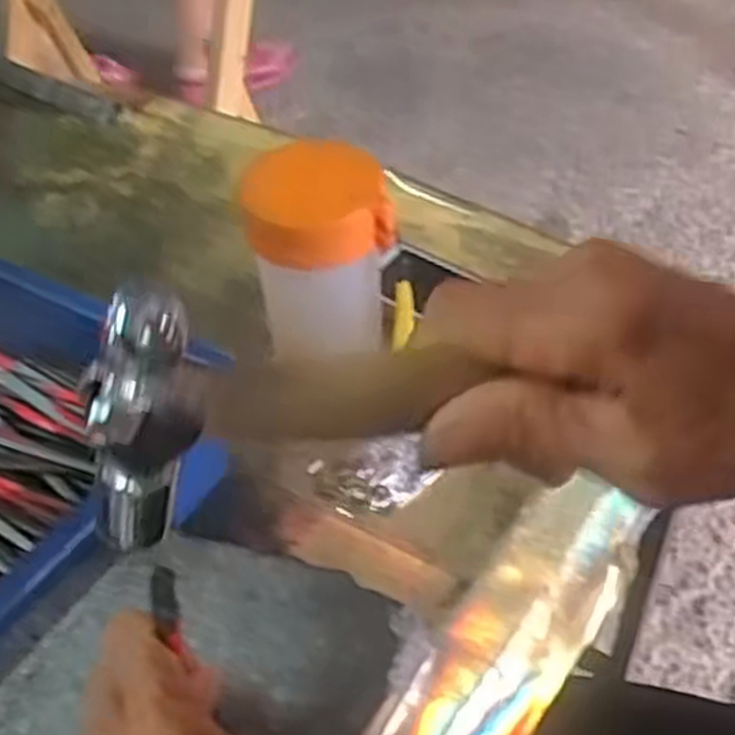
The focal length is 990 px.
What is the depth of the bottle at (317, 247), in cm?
50.1
